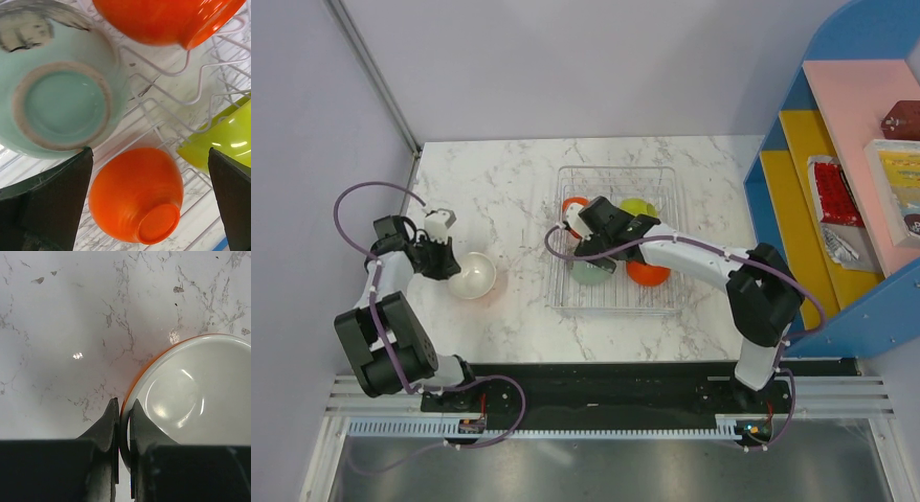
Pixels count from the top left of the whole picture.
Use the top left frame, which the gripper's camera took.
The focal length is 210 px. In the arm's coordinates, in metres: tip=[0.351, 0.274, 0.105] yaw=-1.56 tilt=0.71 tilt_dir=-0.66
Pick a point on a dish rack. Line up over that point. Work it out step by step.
Dish rack: pixel (195, 78)
Going straight down, the gripper lands at: (110, 121)
Gap right in the image ≈ 0.112 m
Gap up in the image ≈ 0.041 m
Image right, in the arm's axes = (cos(yaw), sin(yaw)) = (cos(-1.56), sin(-1.56)) = (0.011, -1.000)
Image up, in the arm's axes = (-sin(yaw), cos(yaw)) = (1.000, 0.011)
Move = gap right × image right + gap up × image up = 0.112 × (0.011, -1.000) + 0.041 × (1.000, 0.011) = (0.042, -0.112) m
New position = tip + move = (0.351, 0.274) + (0.042, -0.112) = (0.393, 0.162) m
Length of the move = √(0.042² + (-0.112)²) = 0.120 m
Lined up to begin with (within 0.02 m)? 0.120 ≥ 0.02, so no
